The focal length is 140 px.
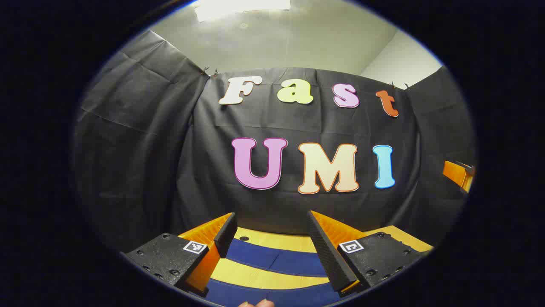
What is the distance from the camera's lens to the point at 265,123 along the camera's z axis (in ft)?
2.550

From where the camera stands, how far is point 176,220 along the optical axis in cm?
68.5

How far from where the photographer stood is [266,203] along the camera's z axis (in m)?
0.704

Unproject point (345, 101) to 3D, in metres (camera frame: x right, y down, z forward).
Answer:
(0.499, -0.424, 0.754)

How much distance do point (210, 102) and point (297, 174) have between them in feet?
2.641

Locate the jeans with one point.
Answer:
(276, 260)

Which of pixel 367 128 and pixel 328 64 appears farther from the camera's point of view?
pixel 328 64

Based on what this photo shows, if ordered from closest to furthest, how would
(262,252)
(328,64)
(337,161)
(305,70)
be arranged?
(262,252)
(337,161)
(305,70)
(328,64)

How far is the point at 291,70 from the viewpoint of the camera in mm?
831

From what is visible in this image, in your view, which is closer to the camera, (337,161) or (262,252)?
(262,252)

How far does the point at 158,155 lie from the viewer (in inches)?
23.52

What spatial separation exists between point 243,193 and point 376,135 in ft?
2.970

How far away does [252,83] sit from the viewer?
0.837 metres

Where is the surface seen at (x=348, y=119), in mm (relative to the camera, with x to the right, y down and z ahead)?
(473, -264, 726)

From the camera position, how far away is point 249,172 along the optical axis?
0.730m

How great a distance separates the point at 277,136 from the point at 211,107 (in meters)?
0.540

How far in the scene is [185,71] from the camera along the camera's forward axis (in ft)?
2.351

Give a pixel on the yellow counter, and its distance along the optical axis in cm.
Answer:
(273,240), 63.7 cm

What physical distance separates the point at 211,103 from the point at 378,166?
1181mm
